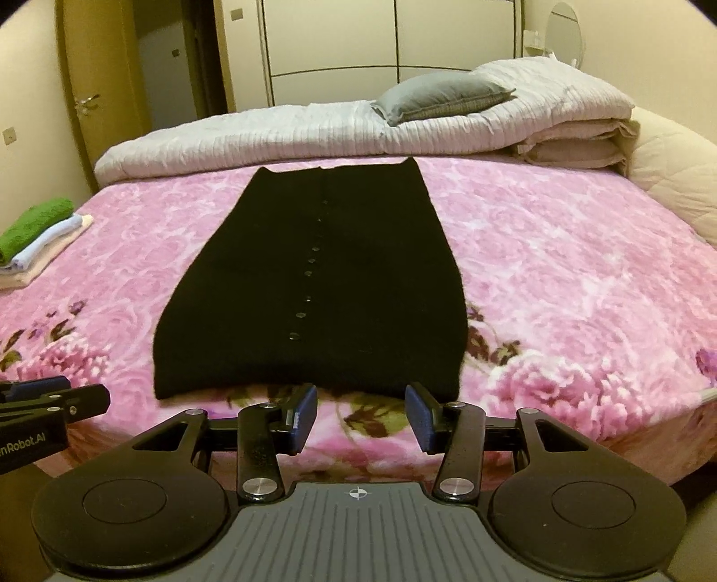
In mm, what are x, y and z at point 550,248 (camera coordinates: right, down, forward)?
(327, -104, 486)

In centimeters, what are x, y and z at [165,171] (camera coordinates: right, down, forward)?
(-62.5, -45.8, 90.0)

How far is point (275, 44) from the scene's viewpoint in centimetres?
165.5

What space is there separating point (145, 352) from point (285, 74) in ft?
7.281

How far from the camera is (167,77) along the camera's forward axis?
2.403 m

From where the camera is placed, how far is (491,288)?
40.9 cm

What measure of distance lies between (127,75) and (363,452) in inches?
107.14

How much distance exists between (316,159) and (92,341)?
743 mm

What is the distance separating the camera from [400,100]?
84.3 centimetres

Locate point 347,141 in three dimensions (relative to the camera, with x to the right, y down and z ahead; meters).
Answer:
(-0.024, -0.465, 0.839)

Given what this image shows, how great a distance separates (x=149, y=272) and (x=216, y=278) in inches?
6.95

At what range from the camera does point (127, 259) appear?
1.793 ft

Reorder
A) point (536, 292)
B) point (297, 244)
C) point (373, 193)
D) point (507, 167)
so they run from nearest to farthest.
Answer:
point (536, 292) → point (297, 244) → point (373, 193) → point (507, 167)

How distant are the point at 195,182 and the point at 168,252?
42.0cm

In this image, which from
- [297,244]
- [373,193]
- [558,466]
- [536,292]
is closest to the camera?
[558,466]

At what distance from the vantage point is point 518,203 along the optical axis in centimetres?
62.8

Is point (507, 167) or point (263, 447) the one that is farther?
point (507, 167)

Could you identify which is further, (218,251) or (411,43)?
(411,43)

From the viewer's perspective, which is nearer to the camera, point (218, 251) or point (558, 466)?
point (558, 466)

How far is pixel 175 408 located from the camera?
0.966ft

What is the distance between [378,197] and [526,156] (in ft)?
1.876

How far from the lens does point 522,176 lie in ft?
2.470

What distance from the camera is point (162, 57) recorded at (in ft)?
7.352
